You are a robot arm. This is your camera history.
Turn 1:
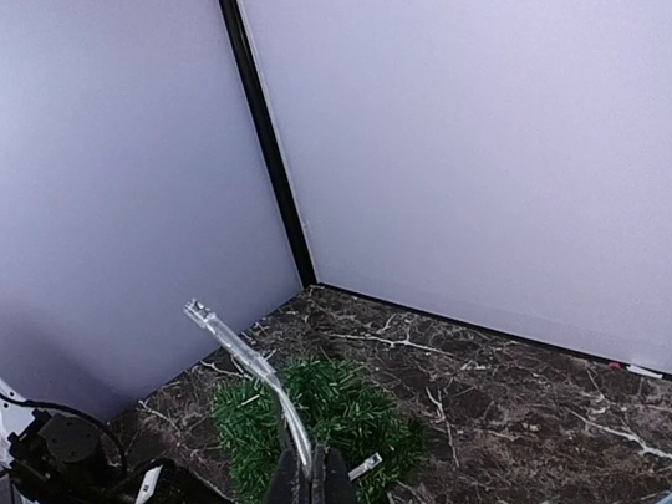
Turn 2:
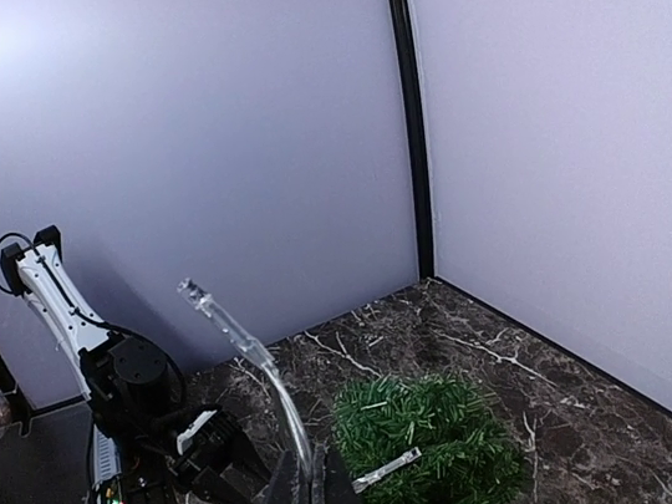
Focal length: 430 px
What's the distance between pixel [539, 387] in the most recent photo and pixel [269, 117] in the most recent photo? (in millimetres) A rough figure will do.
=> distance from pixel [539, 387] in the most recent photo to pixel [269, 117] in the most recent photo is roughly 700 millimetres
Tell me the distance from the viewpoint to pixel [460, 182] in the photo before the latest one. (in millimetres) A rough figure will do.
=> Pixel [460, 182] in the photo before the latest one is at a depth of 700 millimetres.
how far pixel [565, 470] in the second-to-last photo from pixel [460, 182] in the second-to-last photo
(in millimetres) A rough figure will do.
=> The straight-line distance between pixel [565, 470] in the second-to-last photo and pixel [460, 182] in the second-to-last photo is 479 millimetres.
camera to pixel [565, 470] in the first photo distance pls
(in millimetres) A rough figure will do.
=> The camera is separated from pixel [565, 470] in the first photo by 454 millimetres.
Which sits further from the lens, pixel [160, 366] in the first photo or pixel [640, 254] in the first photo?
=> Out of pixel [640, 254] in the first photo and pixel [160, 366] in the first photo, the one further from the camera is pixel [160, 366] in the first photo.
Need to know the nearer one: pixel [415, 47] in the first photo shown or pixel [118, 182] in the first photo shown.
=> Comparing pixel [415, 47] in the first photo shown and pixel [118, 182] in the first photo shown, the smaller distance from the camera belongs to pixel [415, 47] in the first photo shown.
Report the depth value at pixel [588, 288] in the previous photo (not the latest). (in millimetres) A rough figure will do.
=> Pixel [588, 288] in the previous photo (not the latest) has a depth from the camera of 606 millimetres.
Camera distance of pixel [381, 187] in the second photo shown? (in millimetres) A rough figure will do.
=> The depth at pixel [381, 187] in the second photo shown is 973 millimetres.
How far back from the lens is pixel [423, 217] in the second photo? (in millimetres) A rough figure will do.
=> From where the picture was taken, pixel [423, 217] in the second photo is about 1030 millimetres away.
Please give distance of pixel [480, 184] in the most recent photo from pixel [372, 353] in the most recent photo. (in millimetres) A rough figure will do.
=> The 3D distance between pixel [480, 184] in the most recent photo and pixel [372, 353] in the most recent photo comes to 408 millimetres.
